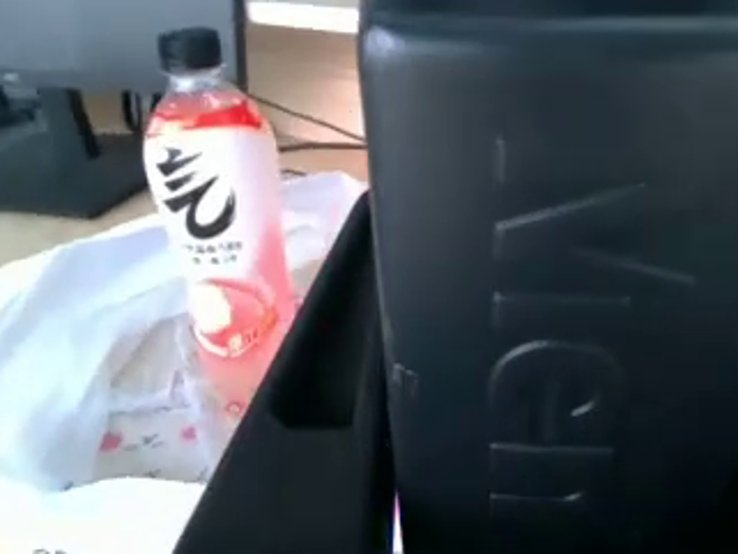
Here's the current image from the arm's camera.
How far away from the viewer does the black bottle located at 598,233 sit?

58mm

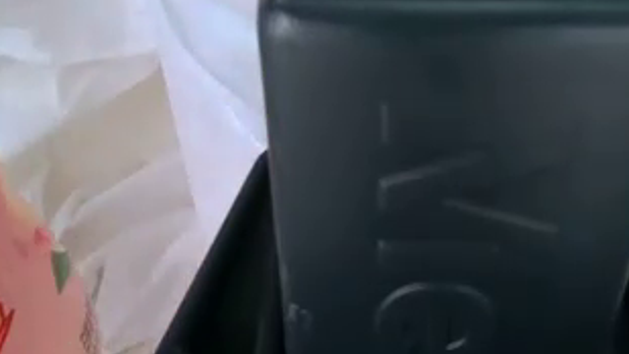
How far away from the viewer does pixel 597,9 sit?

52mm

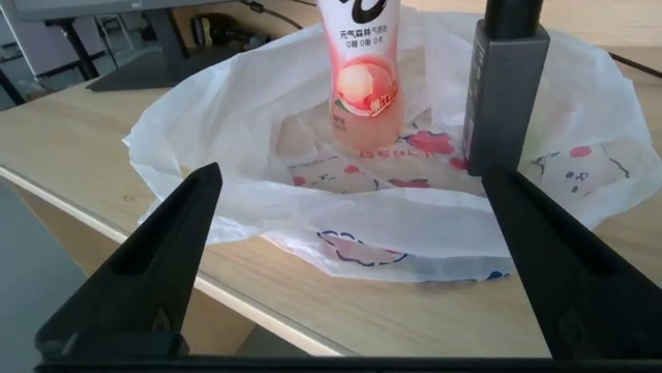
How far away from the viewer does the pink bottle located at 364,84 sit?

274mm

